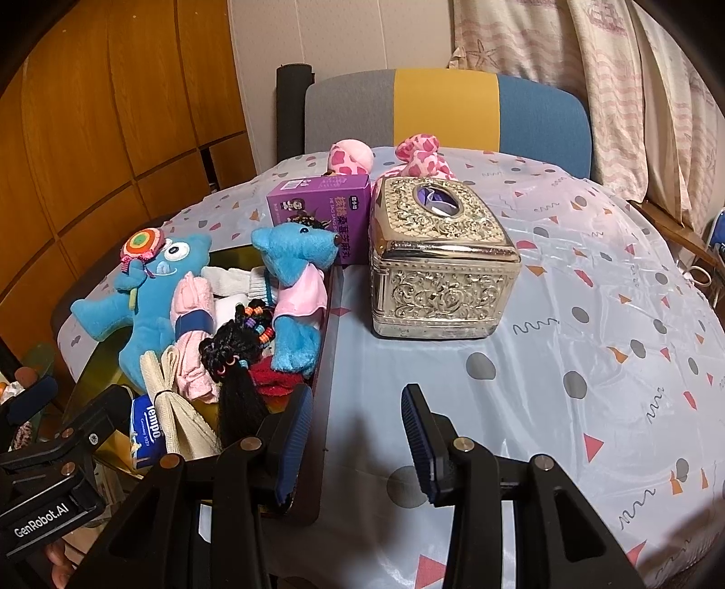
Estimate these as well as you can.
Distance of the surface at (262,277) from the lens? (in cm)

27.8

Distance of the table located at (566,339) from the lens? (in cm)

23.8

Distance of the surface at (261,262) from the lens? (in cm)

33.3

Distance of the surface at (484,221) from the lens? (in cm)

20.9

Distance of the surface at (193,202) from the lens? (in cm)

105.7

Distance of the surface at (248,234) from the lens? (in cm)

45.5

